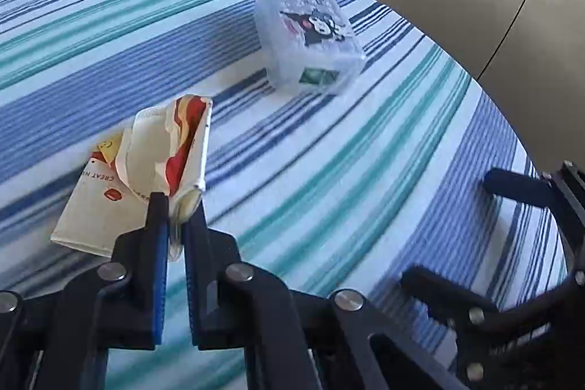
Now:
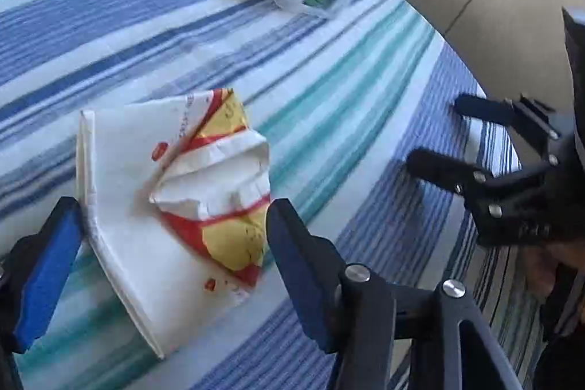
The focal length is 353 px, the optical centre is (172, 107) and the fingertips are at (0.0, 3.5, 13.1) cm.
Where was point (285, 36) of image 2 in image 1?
[272, 130]
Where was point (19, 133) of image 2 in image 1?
out of view
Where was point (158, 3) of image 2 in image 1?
[129, 101]
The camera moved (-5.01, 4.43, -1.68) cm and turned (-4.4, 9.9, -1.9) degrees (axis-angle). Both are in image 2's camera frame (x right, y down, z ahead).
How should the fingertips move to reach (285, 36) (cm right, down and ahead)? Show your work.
Same point in image 1: (272, 130)
Lens distortion: small
With the camera's turn undone = (272, 130) rotated by (4.4, -9.9, 1.9) degrees = (208, 105)
Shift in x = 208 − 285 = -77 px
Pixels from centre = 208 − 172 = 36 px
Depth = (focal length × move right − pixels from centre × move ahead) / shift = (353 × (-5.01) − 36 × (-1.68)) / (-77) = (-1768.53 − (-60.48)) / (-77) = -1708.05 / (-77) = 22.2 cm
Right of the camera ≈ 7.4 cm
Down from the camera ≈ -4.6 cm
From the fingertips = (right, down, depth) − fingertips = (7.4, -4.6, 22.2) − (0.0, 3.5, 13.1) = (7.4, -8.1, 9.1) cm
If I closed now, would that point be between the fingertips? no
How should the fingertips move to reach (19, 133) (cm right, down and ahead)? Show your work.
Same point in image 1: out of view, so can't triangulate
Depth ≈ 13.9 cm
Right of the camera ≈ -6.5 cm
Down from the camera ≈ 1.1 cm
From the fingertips = (right, down, depth) − fingertips = (-6.5, 1.1, 13.9) − (0.0, 3.5, 13.1) = (-6.5, -2.4, 0.8) cm
If I closed now, would that point be between the fingertips? no
